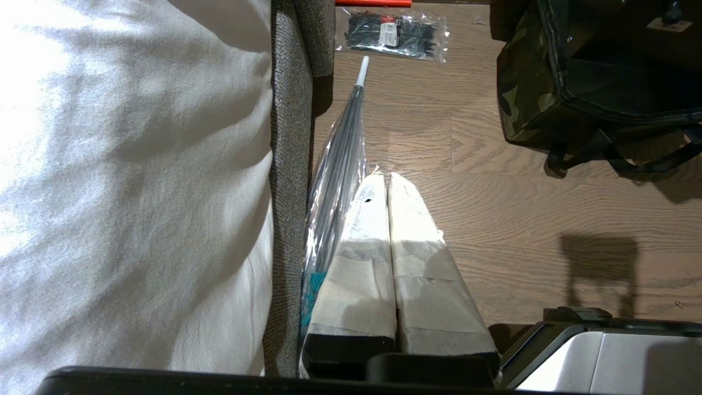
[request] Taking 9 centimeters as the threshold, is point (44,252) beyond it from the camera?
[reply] yes
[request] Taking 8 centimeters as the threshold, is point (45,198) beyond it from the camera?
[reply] yes
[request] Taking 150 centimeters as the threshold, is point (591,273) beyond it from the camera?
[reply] no
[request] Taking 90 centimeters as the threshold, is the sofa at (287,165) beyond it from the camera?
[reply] no
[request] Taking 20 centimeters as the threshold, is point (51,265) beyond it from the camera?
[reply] no
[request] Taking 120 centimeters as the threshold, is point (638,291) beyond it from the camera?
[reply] no
